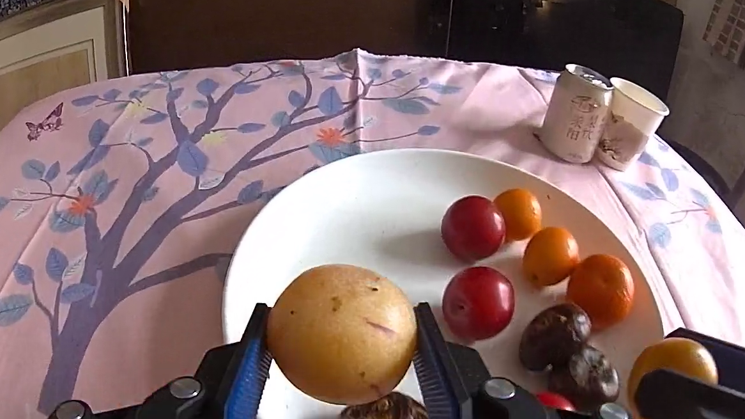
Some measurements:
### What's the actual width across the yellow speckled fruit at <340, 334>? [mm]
40mm.

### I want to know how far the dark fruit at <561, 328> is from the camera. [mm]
170mm.

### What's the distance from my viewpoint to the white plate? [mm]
267mm.

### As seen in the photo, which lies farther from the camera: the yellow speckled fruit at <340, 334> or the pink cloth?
The pink cloth.

